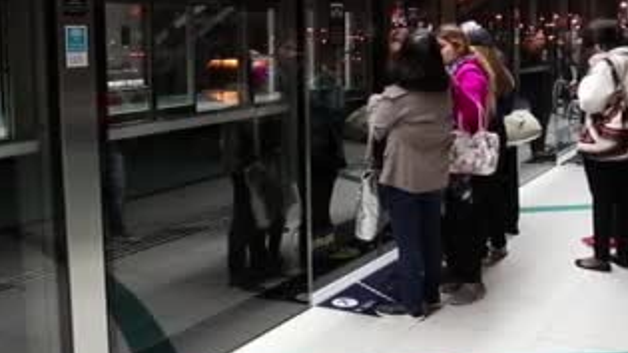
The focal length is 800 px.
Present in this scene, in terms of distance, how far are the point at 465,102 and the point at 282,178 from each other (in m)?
1.00

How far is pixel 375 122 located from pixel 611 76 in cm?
152

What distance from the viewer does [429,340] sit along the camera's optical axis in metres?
3.63

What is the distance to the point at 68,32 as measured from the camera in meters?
2.56

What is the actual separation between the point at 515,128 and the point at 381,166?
1.55 meters

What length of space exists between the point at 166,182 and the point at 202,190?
30 cm

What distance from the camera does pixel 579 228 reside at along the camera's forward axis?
5.64m

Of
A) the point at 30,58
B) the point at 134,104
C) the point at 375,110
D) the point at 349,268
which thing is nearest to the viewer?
the point at 30,58

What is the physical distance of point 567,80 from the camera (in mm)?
8745

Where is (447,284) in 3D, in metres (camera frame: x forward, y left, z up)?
(4.31, -0.70, -0.56)

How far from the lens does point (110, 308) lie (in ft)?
9.40

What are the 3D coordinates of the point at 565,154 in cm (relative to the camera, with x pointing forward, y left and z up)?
(854, -263, 24)

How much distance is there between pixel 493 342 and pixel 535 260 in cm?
141

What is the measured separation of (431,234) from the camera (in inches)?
151

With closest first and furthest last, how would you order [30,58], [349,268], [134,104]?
1. [30,58]
2. [349,268]
3. [134,104]

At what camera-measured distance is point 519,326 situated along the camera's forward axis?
3809 mm

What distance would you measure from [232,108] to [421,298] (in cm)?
132

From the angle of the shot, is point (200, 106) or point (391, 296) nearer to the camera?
point (391, 296)

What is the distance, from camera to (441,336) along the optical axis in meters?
3.68

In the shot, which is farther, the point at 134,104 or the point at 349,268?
the point at 134,104

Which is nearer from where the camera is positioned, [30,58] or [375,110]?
[30,58]

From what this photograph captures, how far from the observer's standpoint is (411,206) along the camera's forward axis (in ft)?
12.1

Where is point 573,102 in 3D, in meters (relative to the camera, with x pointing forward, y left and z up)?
(8.62, -2.75, 0.79)
